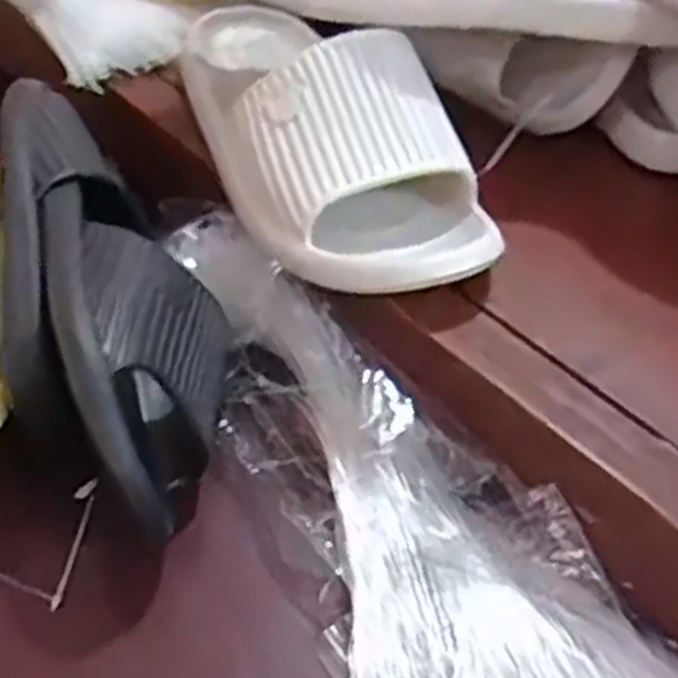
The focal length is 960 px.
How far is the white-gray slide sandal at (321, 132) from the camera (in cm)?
54.4
